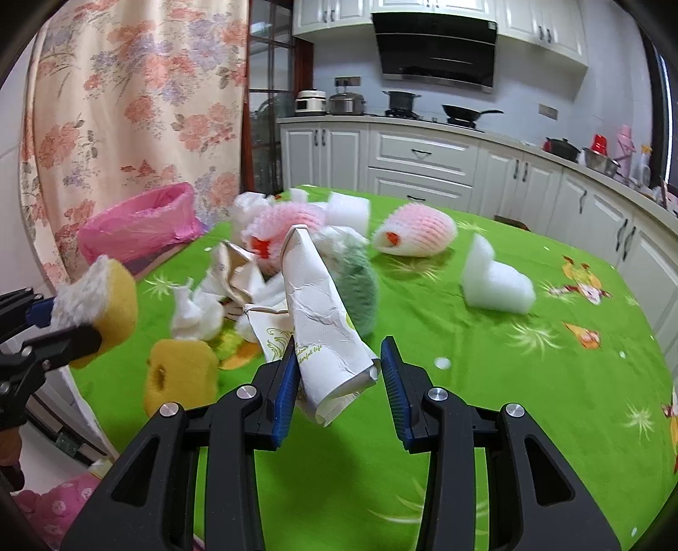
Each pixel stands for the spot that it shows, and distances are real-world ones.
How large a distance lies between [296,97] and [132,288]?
8.303 ft

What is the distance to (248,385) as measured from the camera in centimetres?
8.1

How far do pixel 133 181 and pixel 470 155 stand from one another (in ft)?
5.522

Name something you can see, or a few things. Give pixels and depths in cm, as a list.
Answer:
- green-and-white wavy-patterned cloth (360, 292): 20.1 cm
- crumpled white paper wrapper (321, 321): 11.0 cm
- stepped white foam block (495, 284): 22.6 cm

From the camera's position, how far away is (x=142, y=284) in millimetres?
287

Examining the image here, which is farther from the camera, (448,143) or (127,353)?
(448,143)

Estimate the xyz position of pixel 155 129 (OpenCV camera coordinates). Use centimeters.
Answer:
(-44.0, -35.7, 42.6)

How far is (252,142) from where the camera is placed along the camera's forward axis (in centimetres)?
190.1

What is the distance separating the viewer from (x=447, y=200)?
1.582 metres

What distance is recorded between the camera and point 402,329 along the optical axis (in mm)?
232

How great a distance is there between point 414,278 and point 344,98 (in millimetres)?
1995

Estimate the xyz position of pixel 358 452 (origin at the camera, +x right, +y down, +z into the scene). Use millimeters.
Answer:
(11, 112, 144)

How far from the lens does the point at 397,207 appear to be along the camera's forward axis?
490mm

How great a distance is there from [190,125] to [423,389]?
0.784 metres

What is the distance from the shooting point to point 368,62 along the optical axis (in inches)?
65.99

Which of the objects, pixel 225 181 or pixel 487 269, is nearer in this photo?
pixel 487 269

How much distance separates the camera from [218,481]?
42mm

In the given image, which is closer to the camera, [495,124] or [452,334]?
[452,334]
